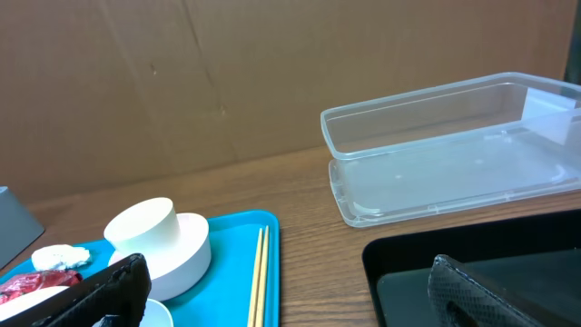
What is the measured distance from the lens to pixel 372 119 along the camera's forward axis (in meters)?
0.491

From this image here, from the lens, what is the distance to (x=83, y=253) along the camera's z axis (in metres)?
0.422

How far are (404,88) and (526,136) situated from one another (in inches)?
11.15

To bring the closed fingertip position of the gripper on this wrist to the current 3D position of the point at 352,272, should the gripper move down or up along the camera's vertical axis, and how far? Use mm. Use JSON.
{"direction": "down", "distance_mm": 85}

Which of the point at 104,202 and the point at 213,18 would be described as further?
the point at 104,202

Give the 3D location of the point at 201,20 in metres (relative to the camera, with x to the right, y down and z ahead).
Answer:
(-0.154, -0.254, 0.525)

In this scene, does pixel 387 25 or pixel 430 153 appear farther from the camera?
pixel 387 25

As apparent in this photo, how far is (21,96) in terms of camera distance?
0.590 m

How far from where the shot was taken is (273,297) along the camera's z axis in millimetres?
293

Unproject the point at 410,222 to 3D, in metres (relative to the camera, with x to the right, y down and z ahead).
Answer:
(0.154, 0.076, 0.367)

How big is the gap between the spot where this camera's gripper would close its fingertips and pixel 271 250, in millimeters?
285

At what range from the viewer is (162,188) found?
2.044ft

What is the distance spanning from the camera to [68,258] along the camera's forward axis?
416mm

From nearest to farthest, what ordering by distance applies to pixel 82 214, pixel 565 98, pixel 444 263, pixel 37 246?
pixel 444 263, pixel 565 98, pixel 37 246, pixel 82 214

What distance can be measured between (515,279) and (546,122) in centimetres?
17.6

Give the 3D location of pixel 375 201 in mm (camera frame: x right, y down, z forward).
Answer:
(114, 50, 382)

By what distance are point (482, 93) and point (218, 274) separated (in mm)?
490

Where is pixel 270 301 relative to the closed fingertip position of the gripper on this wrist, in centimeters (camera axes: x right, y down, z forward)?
(-1.8, 10.6, 20.3)

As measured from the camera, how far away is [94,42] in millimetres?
540

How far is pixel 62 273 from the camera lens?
1.254 ft

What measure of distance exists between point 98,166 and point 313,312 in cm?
60.7

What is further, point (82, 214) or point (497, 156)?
point (82, 214)

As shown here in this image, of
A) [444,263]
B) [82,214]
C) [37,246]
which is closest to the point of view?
[444,263]

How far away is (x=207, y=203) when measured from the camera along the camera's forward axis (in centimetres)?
52.6

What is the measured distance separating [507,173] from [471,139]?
0.085 metres

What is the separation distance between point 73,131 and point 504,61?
0.887 metres

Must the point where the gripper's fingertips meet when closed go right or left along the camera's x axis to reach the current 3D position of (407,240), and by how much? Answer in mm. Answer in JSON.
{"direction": "right", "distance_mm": 118}
